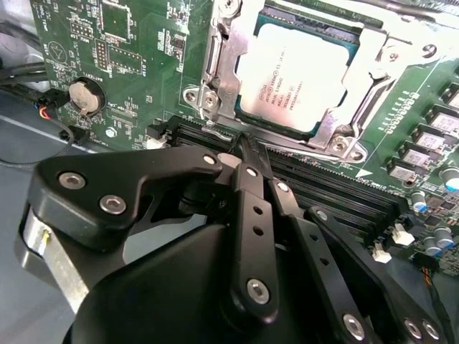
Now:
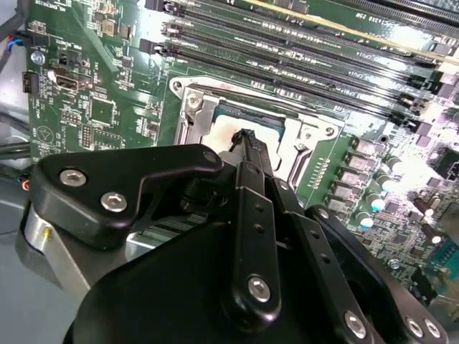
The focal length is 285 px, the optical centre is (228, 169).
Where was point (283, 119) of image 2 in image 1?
[359, 30]
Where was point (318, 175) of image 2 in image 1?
[396, 116]
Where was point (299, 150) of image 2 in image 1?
[375, 79]
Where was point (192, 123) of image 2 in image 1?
[227, 37]
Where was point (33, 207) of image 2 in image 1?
on the gripper
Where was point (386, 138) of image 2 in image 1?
out of view
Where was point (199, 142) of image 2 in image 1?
[236, 64]
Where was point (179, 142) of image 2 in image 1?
[210, 64]
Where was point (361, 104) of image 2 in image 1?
out of view
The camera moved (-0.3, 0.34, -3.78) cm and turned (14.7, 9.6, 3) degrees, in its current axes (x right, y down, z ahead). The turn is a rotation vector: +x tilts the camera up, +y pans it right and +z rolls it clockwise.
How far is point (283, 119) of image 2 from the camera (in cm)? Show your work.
In image 1: (359, 30)
Lens distortion: small
With the camera's turn undone = (359, 30) rotated by (-14.7, -9.6, -3) degrees = (292, 113)
Shift in x = 292 - 283 = 9 px, too small to triangulate
Estimated depth ≈ 16.6 cm
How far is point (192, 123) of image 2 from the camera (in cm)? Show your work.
In image 1: (227, 37)
Lens distortion: small
With the camera's turn undone = (227, 37) rotated by (-14.7, -9.6, -3) degrees = (176, 118)
Shift in x = 176 - 192 = -16 px
Pixels from centre = 176 - 228 = -52 px
Depth = (focal length · move right - pixels from centre · move ahead) / shift = (285 · (-0.3) - (-52) · (-3.78)) / (-16) = (-85.5 - 196.56) / (-16) = -282.06 / (-16) = 17.6 cm
